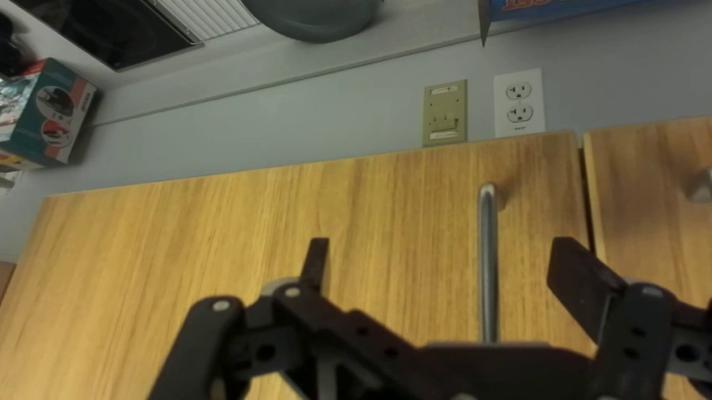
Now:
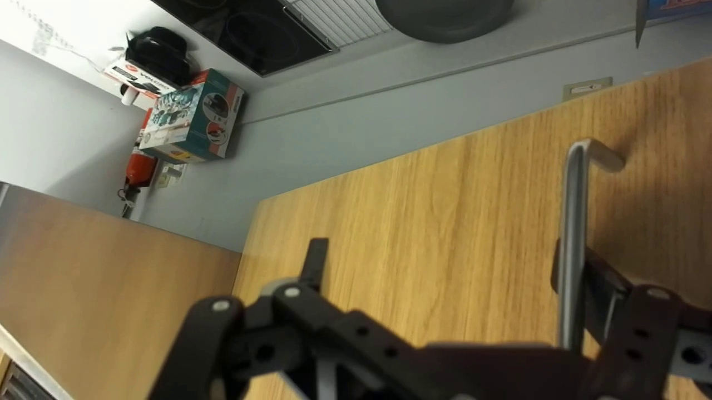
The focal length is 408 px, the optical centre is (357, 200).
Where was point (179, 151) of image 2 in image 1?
[4, 154]
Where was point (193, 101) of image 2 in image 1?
[24, 95]
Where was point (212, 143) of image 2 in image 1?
[49, 145]
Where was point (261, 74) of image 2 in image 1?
[114, 68]
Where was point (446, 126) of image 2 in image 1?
[315, 127]
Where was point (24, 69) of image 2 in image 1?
out of view
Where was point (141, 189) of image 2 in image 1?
out of view
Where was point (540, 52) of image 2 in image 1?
[405, 55]
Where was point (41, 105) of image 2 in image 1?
out of view
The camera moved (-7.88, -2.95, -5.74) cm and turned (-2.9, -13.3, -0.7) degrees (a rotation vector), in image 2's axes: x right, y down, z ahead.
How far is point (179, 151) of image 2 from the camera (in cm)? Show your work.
Same point in image 1: (4, 154)
Lens distortion: small
Corrected for the turn = (4, 154) rotated by (2.9, 13.3, 0.7) degrees = (143, 138)
Parallax in x = 143 - 179 = -36 px
Pixels from centre = 143 - 357 = -214 px
Depth = (focal length × move right - pixels from centre × move ahead) / parallax = (408 × (-7.88) - (-214) × (-5.74)) / (-36) = (-3215.04 - 1228.36) / (-36) = -4443.4 / (-36) = 123.4 cm
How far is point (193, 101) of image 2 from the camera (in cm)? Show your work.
Same point in image 1: (24, 95)
Lens distortion: small
Corrected for the turn = (24, 95) rotated by (2.9, 13.3, 0.7) degrees = (157, 86)
Parallax in x = 157 - 193 = -36 px
Pixels from centre = 157 - 357 = -200 px
Depth = (focal length × move right - pixels from centre × move ahead) / parallax = (408 × (-7.88) - (-200) × (-5.74)) / (-36) = (-3215.04 - 1148) / (-36) = -4363.04 / (-36) = 121.2 cm
